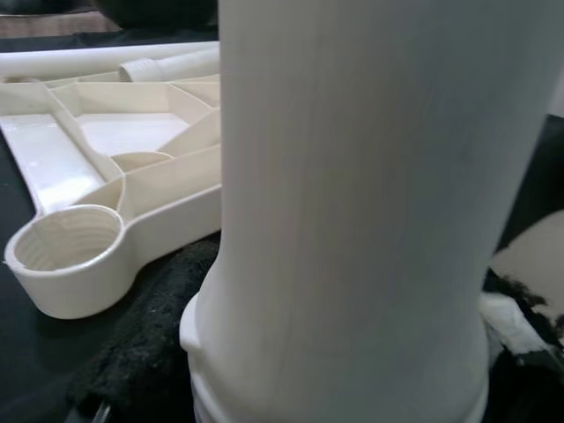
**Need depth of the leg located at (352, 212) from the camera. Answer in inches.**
Roughly 1.9 inches.

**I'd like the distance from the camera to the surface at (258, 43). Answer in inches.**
Roughly 1.8 inches.

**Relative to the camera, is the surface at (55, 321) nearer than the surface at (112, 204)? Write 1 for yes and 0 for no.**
1

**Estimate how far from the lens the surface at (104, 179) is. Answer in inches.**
Roughly 10.9 inches.

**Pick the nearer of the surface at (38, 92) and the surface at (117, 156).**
The surface at (117, 156).

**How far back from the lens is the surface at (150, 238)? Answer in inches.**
Roughly 8.1 inches.

